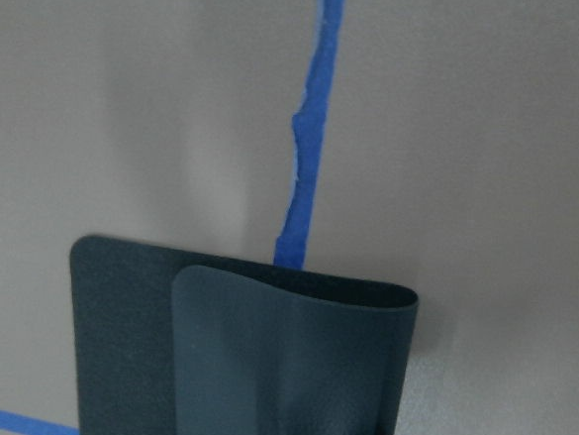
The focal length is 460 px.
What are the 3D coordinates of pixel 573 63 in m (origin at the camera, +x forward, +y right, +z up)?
(0.123, 0.077, 0.041)

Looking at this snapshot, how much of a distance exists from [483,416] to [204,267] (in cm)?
11.2

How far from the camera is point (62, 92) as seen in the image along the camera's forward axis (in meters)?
0.147

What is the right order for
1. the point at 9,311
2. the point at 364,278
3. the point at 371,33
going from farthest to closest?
the point at 9,311 > the point at 364,278 > the point at 371,33

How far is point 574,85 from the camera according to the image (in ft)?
0.410

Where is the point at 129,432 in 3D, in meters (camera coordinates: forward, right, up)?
(0.185, -0.065, -0.088)

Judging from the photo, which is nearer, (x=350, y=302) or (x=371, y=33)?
(x=371, y=33)

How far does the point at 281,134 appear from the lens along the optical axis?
0.141 m

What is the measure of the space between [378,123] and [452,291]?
0.196 ft

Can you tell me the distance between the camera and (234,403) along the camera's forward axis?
0.523 ft

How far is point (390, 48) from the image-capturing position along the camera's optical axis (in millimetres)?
129

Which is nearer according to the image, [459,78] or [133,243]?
[459,78]

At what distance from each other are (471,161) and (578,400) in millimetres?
92

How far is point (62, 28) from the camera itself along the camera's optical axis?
141 mm

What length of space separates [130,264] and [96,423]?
3.01 inches

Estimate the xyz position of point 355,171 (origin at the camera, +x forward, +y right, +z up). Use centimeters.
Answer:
(14.1, 2.0, 1.4)

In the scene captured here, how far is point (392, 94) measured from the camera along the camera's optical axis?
13.3 cm

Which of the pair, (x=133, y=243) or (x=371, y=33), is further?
(x=133, y=243)

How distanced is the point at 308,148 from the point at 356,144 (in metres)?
0.015

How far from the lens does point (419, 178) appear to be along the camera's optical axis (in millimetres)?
139

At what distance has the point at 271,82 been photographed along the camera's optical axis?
13.7 centimetres

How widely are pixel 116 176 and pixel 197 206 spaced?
0.097 ft

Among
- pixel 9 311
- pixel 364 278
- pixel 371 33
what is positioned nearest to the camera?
pixel 371 33
